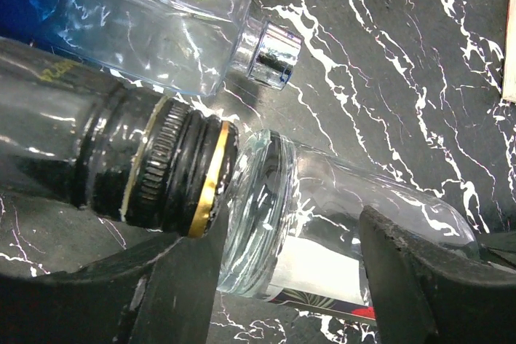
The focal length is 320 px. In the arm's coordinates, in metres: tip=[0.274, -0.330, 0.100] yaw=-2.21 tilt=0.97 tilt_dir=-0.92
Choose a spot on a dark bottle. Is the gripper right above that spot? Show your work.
Dark bottle: at (108, 149)
Going straight down, the gripper lands at: (249, 201)
Offset right in the picture ~ -0.065 m
Offset up in the picture ~ 0.018 m
Picture right, in the arm's axes = (cos(yaw), sin(yaw)) = (cos(-2.21), sin(-2.21)) = (-0.597, -0.803)
Picture up, in the arm's axes = (-sin(yaw), cos(yaw)) = (0.803, -0.597)
Move = offset right * picture right + offset up * picture up = -0.065 * (-0.597, -0.803) + 0.018 * (0.803, -0.597) = (0.053, 0.041) m
Goal = tip + move = (0.274, -0.330) + (0.053, 0.041) = (0.327, -0.289) m
Length of the move = sqrt(0.053**2 + 0.041**2) = 0.067 m
Lined up (within 0.02 m)? 0.067 >= 0.02, so no
